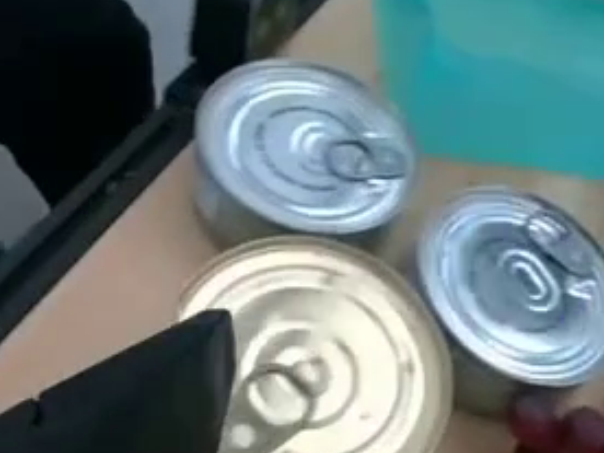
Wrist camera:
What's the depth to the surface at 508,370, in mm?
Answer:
232mm
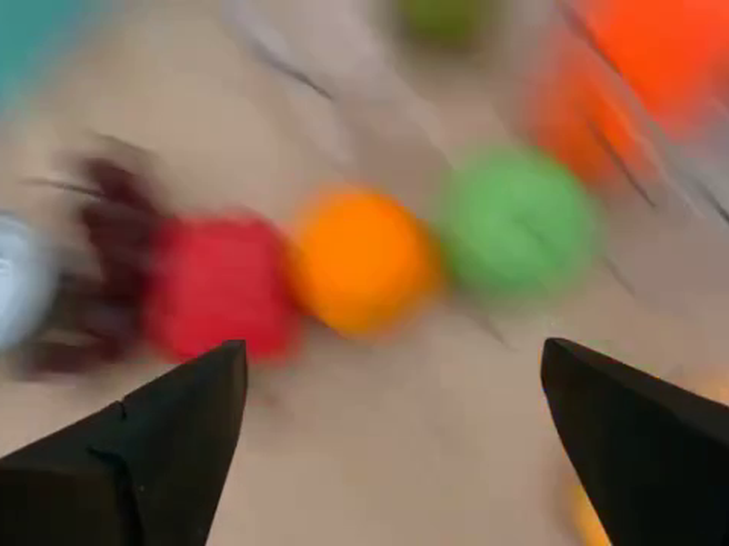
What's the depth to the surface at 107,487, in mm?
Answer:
55mm
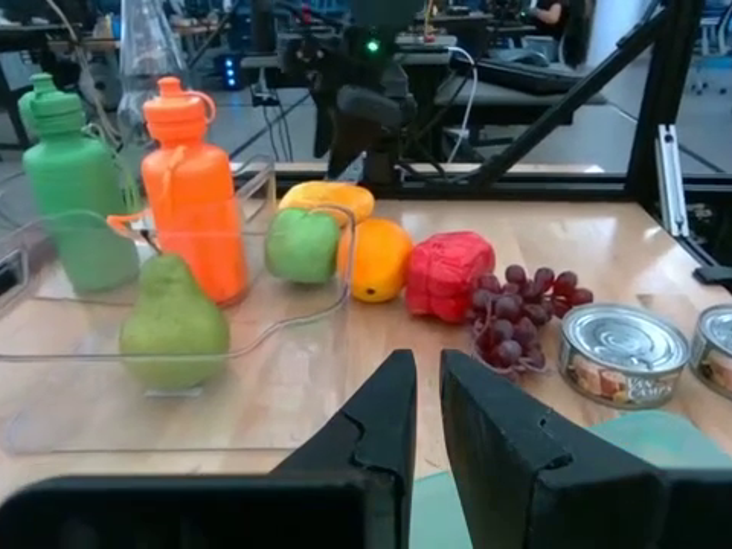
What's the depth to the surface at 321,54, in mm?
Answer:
485mm
